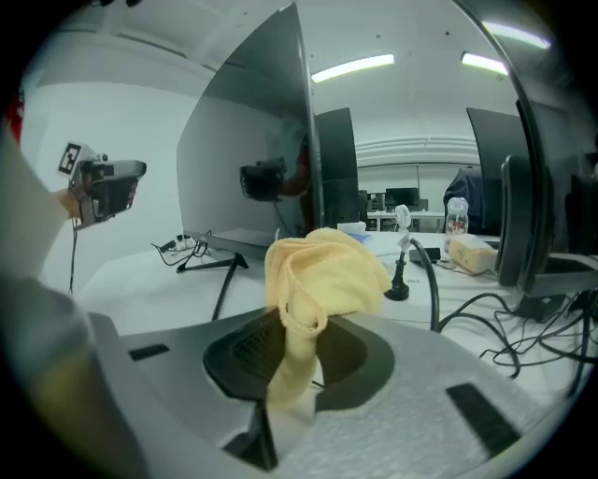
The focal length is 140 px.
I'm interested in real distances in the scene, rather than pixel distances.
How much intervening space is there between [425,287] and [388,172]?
3.383 meters

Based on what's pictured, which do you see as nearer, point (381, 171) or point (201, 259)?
point (201, 259)

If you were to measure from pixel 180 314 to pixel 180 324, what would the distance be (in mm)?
27

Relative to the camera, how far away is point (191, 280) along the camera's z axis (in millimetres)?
323

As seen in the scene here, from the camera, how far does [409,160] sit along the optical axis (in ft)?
7.550

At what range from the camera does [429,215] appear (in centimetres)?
182.3

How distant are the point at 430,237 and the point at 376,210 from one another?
268.9 cm

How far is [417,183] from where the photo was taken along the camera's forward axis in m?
2.386

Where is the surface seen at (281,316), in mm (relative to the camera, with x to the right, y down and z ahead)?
(-12, 54, 85)

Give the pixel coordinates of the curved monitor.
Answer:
(280,112)

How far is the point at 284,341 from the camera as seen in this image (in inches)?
3.48

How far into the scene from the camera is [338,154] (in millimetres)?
390

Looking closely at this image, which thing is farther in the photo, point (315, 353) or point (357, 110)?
point (357, 110)

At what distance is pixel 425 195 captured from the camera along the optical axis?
7.624 ft

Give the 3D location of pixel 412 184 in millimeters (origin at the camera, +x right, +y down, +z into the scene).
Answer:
(2433, -1093, 2449)

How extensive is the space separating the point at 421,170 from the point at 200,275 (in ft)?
12.385

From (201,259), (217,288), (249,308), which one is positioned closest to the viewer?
(249,308)

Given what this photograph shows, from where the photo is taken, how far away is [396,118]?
2.009 meters
